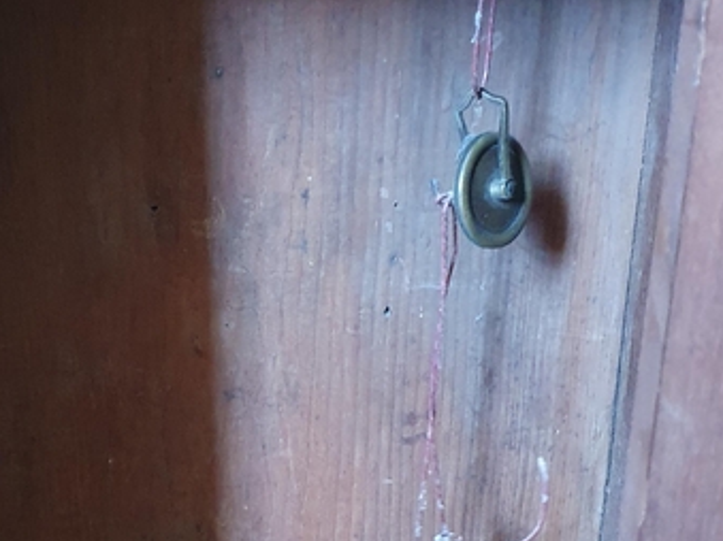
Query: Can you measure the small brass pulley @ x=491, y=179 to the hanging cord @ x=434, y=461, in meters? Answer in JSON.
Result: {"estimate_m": 0.141}
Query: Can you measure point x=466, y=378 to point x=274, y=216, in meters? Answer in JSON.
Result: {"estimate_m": 0.117}
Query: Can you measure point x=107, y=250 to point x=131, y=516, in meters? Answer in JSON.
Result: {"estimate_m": 0.130}
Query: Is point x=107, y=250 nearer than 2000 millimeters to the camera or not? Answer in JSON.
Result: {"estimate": true}
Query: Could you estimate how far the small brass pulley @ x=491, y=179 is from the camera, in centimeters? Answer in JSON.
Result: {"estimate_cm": 63.2}
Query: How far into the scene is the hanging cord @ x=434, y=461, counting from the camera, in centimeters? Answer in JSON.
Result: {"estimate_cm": 69.5}
